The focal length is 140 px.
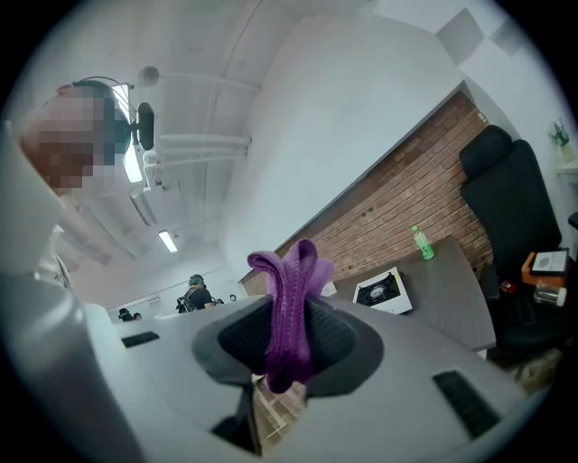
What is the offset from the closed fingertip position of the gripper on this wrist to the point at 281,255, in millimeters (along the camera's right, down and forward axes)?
(-78, 350, 1940)

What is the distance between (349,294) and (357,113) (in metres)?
1.266

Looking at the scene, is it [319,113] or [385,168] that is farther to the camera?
[319,113]

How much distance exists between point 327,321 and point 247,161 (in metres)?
2.147

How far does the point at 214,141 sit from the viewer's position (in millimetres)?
1408

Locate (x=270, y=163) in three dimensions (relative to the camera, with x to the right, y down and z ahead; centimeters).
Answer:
(-19.0, -76.1, 148.1)

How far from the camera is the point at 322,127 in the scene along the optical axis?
2.985 ft

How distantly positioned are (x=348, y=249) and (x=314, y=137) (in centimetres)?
101.8

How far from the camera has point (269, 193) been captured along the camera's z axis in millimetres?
1637

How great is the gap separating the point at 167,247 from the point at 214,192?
78.28 inches

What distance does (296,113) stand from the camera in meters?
1.034

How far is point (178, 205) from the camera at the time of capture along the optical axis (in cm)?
236.7

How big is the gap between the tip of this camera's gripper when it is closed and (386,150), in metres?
0.984

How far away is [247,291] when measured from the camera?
13.254ft

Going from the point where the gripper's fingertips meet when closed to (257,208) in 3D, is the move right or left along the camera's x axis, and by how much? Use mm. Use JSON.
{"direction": "left", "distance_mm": 414}

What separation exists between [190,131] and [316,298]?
2287 millimetres

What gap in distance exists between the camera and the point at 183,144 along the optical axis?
4.016 ft

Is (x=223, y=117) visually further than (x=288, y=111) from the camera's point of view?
Yes

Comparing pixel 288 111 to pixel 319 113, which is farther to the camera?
pixel 288 111

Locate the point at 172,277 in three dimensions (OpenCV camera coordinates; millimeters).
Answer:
(-3565, 1496, 3366)

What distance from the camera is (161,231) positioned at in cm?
227.8

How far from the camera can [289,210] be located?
1448 millimetres

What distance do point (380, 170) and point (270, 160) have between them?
1138mm

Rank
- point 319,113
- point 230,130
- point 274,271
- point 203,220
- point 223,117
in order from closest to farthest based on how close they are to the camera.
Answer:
point 274,271 → point 319,113 → point 223,117 → point 230,130 → point 203,220

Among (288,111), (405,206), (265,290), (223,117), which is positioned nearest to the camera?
(405,206)

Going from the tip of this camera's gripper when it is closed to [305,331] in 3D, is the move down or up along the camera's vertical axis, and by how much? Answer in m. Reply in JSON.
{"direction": "down", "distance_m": 0.028}

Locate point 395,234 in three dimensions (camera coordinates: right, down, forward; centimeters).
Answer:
(80.3, 4.2, 85.6)
